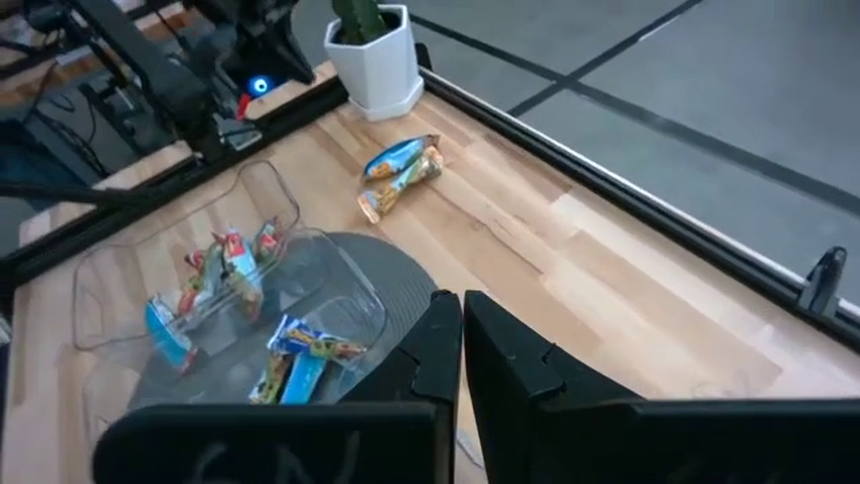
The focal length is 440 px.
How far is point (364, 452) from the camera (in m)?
0.034
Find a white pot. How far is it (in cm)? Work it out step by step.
Location: (378, 66)
Edges: (340, 77), (414, 52)
Size in the image = √((414 - 340)² + (77 - 52)²) = 78 px
Actual size ≈ 12.4 cm
Distance = focal length × actual size / size in the image = 440 × 12.4 / 78 = 69.9 cm
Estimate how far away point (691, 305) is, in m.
0.416
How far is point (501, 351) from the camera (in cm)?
7.4
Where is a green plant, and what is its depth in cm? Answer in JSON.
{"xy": [363, 26], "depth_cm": 64.5}
